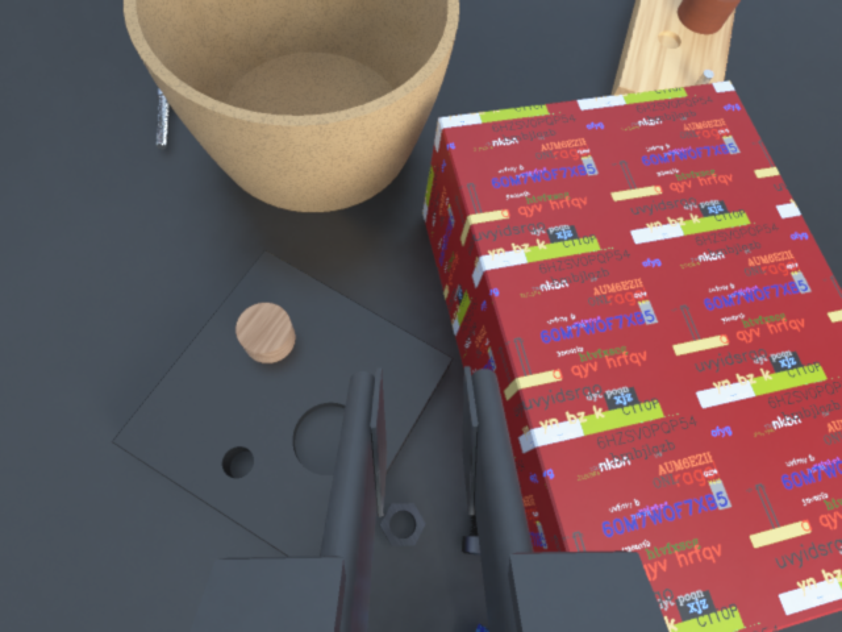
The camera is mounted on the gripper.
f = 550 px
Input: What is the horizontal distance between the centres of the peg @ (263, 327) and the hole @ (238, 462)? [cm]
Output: 5 centimeters.
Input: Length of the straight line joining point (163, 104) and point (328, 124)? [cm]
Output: 14 centimeters.
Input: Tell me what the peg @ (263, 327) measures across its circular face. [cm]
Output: 2 centimeters.
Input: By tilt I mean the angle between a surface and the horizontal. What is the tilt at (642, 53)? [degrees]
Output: 0 deg.
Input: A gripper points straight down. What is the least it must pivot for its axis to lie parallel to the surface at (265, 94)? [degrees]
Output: 90 deg.
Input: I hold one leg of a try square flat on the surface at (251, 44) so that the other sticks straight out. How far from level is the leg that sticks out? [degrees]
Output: 14 deg.
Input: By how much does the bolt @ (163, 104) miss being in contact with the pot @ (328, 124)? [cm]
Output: 2 centimeters.
